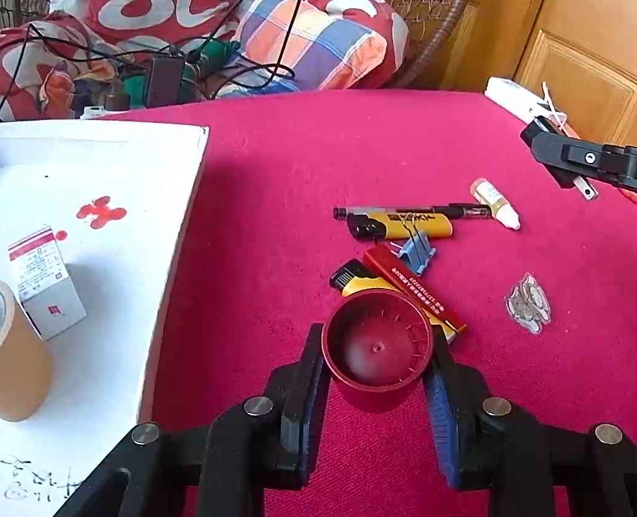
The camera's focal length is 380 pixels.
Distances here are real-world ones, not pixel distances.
distance between the spot at (x=199, y=211) and the spot at (x=218, y=132)	124 millimeters
the spot at (x=401, y=173) to the spot at (x=371, y=55) dist	221 millimeters
lens-to-spot at (x=401, y=173) distance	341 millimeters
depth of the spot at (x=218, y=132)	348 millimeters
the spot at (x=343, y=153) to the spot at (x=422, y=18) straight line	412 millimeters
camera range to the spot at (x=527, y=107)	517 millimeters
the spot at (x=199, y=211) depth from viewpoint	263 millimeters
